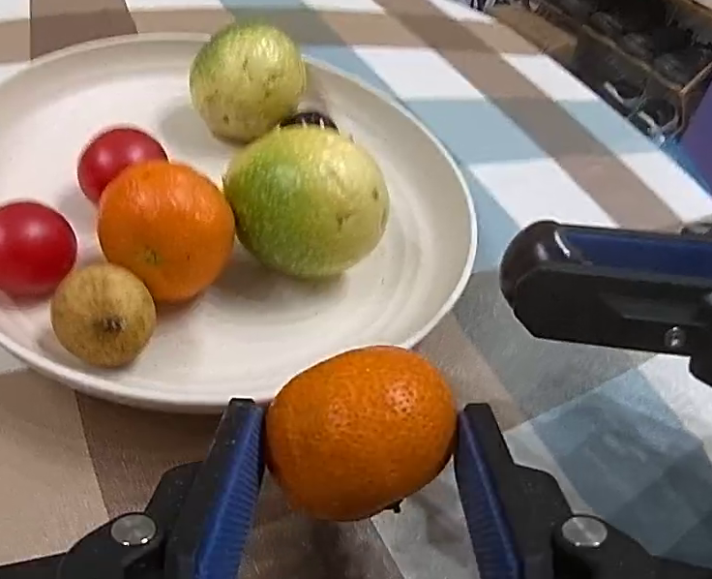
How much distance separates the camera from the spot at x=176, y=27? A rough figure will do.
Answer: ~14 inches
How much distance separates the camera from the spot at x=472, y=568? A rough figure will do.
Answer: ~7 inches
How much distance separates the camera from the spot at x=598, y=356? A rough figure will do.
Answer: ~10 inches
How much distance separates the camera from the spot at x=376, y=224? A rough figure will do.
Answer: ~8 inches
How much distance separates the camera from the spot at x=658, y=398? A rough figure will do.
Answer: ~10 inches
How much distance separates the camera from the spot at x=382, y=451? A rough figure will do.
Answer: ~4 inches
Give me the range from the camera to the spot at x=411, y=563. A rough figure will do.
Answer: ~7 inches
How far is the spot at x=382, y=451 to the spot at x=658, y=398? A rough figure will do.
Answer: ~8 inches
